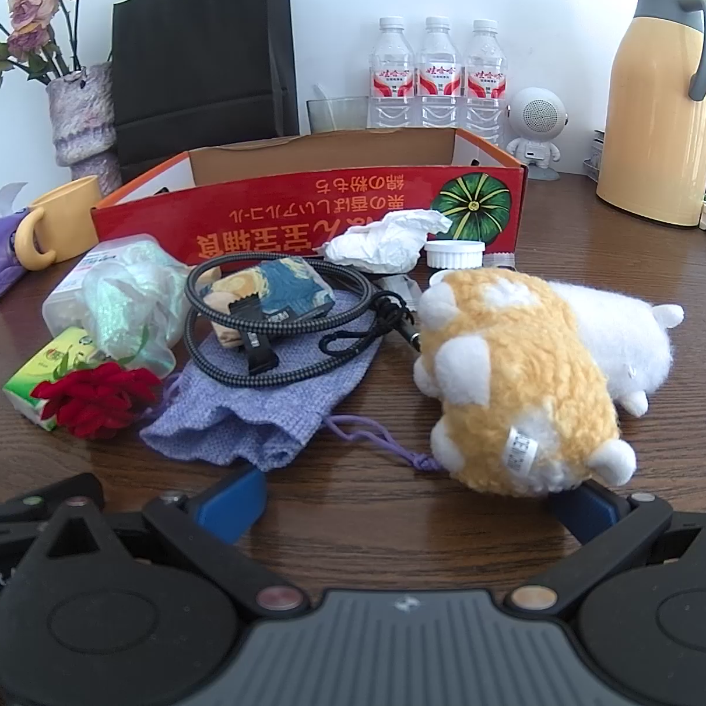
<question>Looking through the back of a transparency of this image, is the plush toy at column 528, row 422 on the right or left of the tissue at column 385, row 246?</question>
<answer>Left</answer>
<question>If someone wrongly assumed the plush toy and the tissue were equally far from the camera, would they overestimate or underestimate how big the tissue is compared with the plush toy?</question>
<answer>Underestimate</answer>
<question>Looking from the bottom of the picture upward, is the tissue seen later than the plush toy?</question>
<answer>Yes</answer>
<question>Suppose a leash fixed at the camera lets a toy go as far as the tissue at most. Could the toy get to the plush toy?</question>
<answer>Yes</answer>
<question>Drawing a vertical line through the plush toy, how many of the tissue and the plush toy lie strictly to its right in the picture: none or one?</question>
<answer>None</answer>
